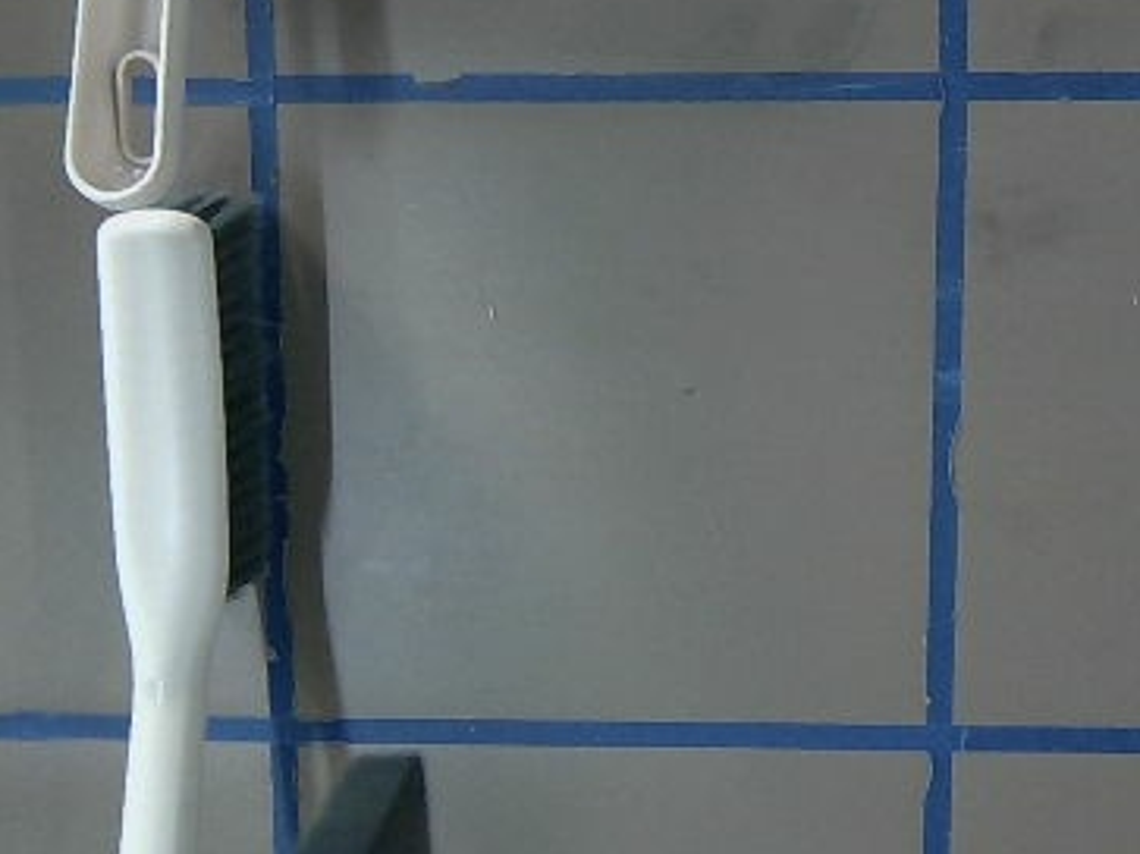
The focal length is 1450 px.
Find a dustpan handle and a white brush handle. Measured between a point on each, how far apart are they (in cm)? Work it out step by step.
Dustpan handle: pixel (127, 130), depth ≈ 47.9 cm
White brush handle: pixel (155, 255), depth ≈ 46.6 cm
Gap across the image ≈ 4.4 cm
Depth gap = 47.9 - 46.6 = 1.3 cm
Total distance = sqrt(gap across the image^2 + depth gap^2) = sqrt(4.4^2 + 1.3^2) = 4.6 cm
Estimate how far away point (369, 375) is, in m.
0.526
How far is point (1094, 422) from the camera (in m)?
0.519
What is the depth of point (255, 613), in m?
0.539
